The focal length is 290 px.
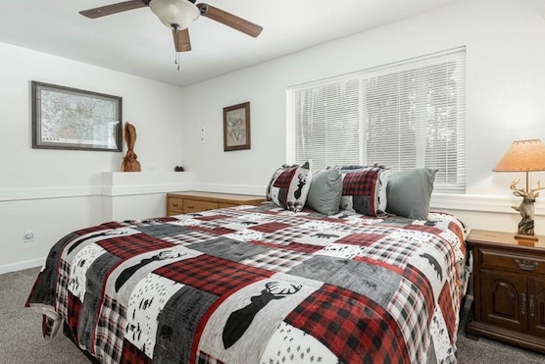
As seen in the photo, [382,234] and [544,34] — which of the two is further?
[544,34]

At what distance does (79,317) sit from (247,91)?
10.7 feet

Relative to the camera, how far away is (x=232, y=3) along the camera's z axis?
95.4 inches

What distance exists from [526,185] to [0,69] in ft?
16.5

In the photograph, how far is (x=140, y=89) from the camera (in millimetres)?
4471

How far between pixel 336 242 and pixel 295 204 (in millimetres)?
1094

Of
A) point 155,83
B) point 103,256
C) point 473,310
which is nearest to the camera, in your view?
point 103,256

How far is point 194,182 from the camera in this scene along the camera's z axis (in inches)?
193

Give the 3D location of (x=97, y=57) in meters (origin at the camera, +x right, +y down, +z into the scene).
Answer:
(-2.16, -1.55, 3.68)

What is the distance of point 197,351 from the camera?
0.82 meters

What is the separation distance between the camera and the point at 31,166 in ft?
11.6

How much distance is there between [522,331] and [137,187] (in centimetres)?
433

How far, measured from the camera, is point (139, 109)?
447cm

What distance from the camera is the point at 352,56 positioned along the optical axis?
2.97 metres

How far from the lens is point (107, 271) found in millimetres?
1254

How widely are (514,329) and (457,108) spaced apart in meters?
1.67

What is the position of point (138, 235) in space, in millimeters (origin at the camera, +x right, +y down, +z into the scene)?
(-712, 286, 1606)

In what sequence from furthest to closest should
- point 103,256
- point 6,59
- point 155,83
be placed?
point 155,83 → point 6,59 → point 103,256

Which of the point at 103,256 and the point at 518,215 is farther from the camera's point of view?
the point at 518,215

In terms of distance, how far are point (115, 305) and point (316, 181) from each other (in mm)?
1739

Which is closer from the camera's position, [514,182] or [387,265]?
[387,265]

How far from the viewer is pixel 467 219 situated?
2310 millimetres

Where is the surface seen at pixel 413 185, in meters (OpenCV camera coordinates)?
(1.04, 0.03, 2.10)
